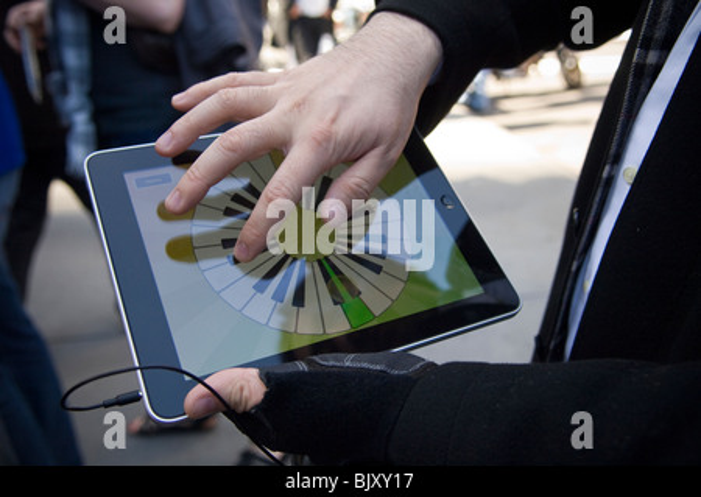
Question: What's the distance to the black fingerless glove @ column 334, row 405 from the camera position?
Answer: 53.2 centimetres.

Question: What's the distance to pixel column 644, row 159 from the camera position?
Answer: 62.4 centimetres.

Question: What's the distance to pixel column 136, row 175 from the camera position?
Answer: 66.0 centimetres.

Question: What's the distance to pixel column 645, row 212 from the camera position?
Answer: 62.5 centimetres.

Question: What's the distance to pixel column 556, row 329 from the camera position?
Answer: 72.5 centimetres.

